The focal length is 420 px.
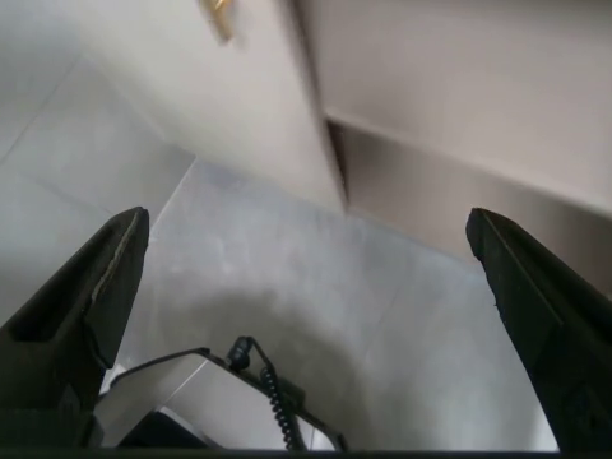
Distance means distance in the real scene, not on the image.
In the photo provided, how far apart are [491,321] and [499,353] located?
51 millimetres

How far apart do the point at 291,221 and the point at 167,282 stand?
0.966 feet

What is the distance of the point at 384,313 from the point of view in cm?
75.1

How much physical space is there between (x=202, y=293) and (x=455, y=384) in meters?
0.491

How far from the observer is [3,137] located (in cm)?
59.4

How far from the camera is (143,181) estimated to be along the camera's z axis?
0.857m

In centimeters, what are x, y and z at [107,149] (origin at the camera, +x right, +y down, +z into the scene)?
(-37.1, -14.9, 75.4)

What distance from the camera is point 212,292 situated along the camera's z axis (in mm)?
832

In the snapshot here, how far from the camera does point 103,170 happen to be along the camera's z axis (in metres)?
0.764

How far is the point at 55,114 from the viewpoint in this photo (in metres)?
0.644

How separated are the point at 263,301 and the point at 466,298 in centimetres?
36.0

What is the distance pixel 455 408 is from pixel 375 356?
144 millimetres

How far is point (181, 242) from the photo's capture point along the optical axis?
89.7cm

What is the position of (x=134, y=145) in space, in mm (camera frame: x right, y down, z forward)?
(-340, -165, 801)

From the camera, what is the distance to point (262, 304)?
794 mm

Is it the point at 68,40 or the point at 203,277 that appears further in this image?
the point at 203,277

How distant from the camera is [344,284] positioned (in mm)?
783

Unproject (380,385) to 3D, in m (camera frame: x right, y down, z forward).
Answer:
(0.122, 0.258, 0.698)

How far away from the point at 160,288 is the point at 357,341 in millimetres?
427
